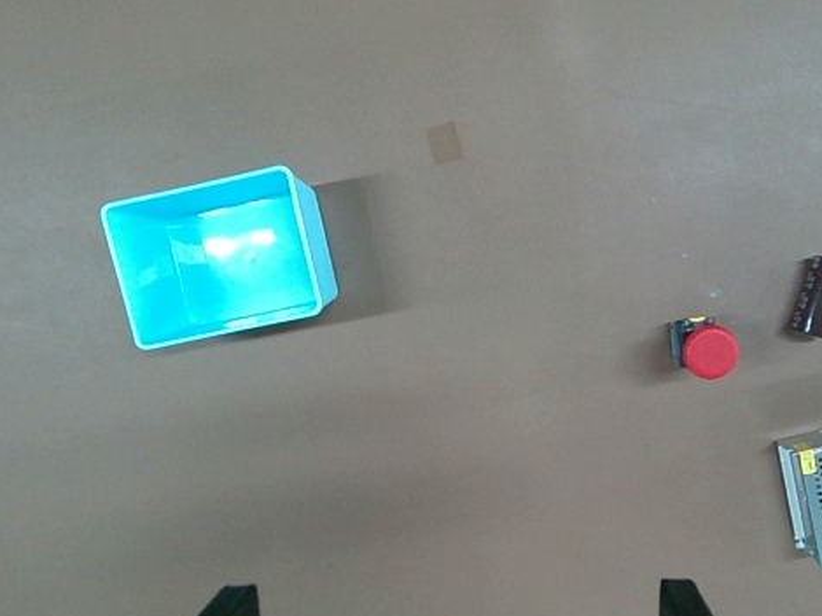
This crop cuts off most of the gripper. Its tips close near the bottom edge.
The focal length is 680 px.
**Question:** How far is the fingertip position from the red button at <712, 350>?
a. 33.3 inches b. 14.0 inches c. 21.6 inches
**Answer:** b

